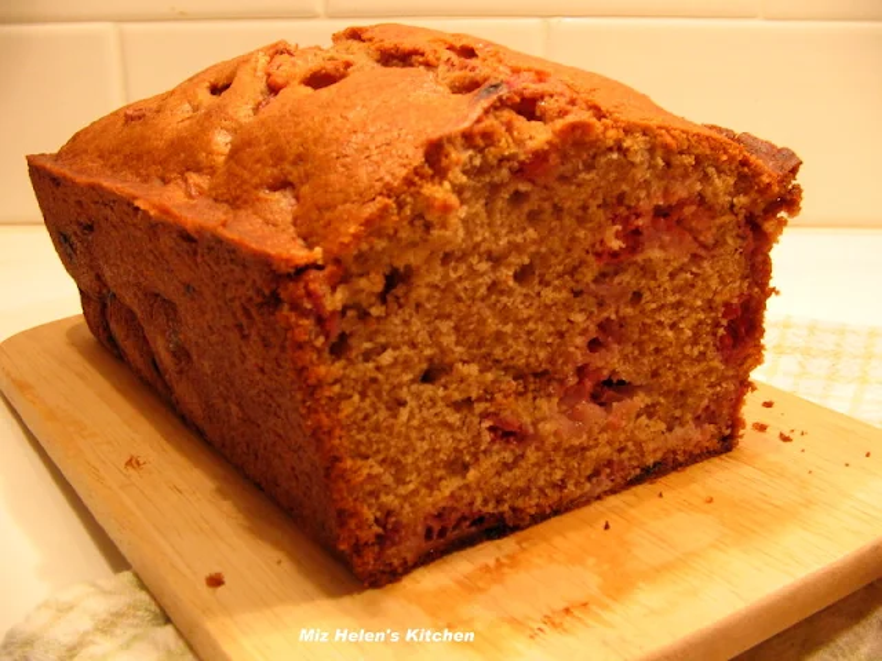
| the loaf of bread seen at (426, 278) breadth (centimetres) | 13.1 |
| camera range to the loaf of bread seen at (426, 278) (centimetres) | 30.0 |
